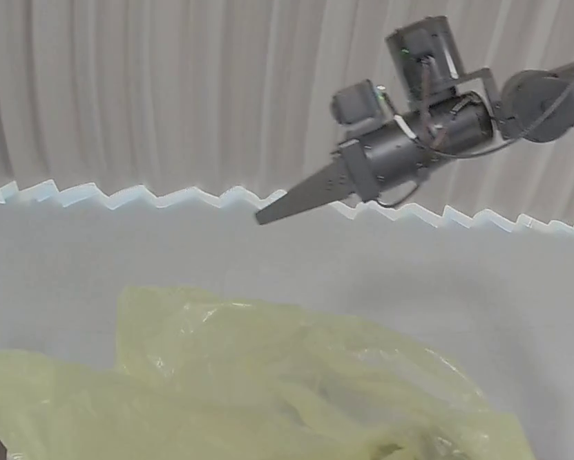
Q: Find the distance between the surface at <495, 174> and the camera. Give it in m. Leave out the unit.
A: 1.39
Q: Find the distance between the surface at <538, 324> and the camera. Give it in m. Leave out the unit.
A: 0.97
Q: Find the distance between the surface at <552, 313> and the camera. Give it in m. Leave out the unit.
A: 1.00
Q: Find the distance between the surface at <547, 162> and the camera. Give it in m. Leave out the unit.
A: 1.31
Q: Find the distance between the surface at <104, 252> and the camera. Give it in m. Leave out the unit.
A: 1.26
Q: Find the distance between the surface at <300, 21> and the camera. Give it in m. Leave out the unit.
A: 1.15
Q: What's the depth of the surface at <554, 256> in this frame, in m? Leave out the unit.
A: 1.28
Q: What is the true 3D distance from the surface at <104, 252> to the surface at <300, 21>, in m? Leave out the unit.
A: 1.02
